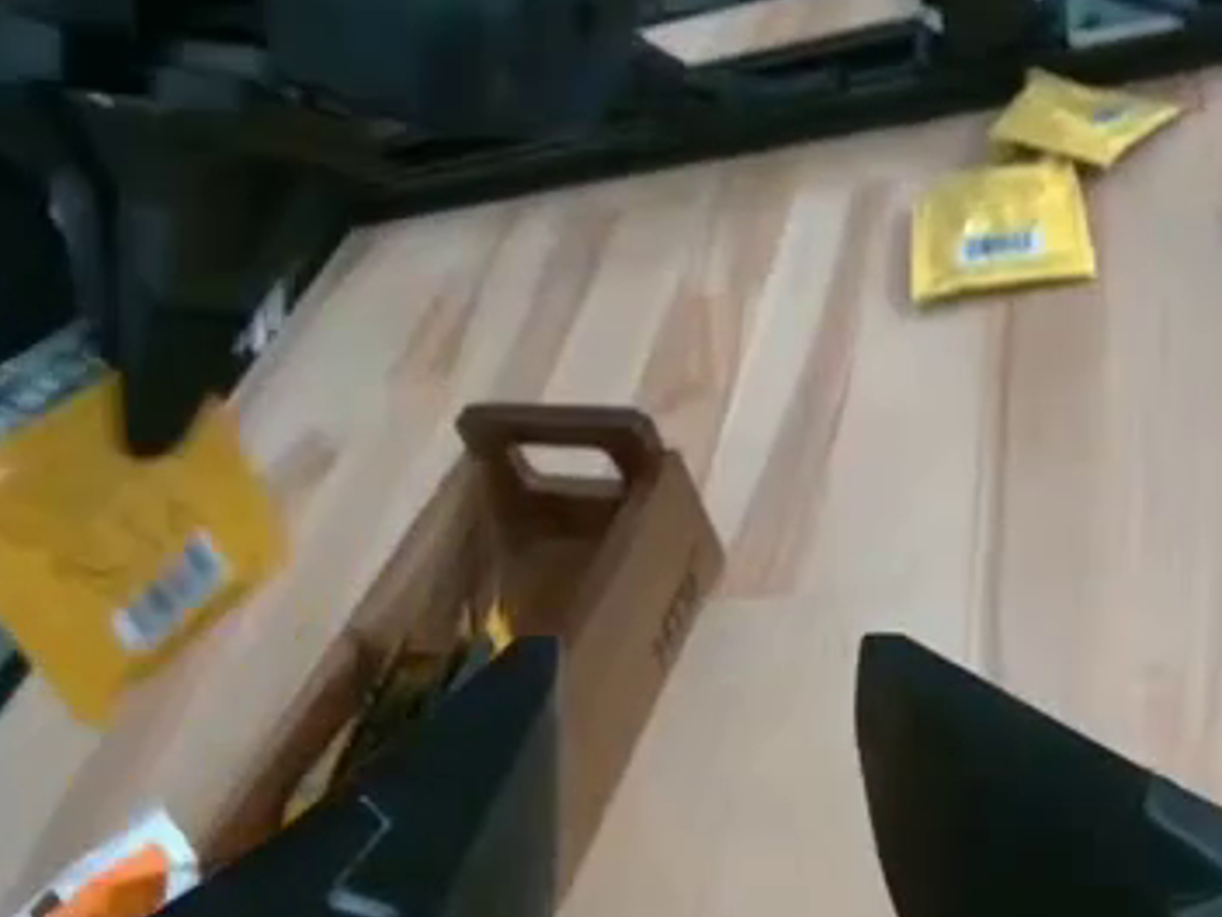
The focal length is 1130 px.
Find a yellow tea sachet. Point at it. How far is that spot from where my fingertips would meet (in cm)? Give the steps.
Where the fingertips would meet: at (729, 698), depth ≈ 10.9 cm
Yellow tea sachet: at (1081, 123), depth ≈ 44.2 cm
Forward = object depth - fingertip depth = 44.2 - 10.9 = 33.3 cm
Right of the fingertips ≈ 17.1 cm
Down from the fingertips ≈ -16.9 cm
Straight-line distance = √(forward² + right² + down²) = √(33.3² + 17.1² + (-16.9)²) = 41.1 cm
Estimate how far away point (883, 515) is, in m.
0.36
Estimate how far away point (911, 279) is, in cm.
44.0
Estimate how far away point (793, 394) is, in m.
0.41
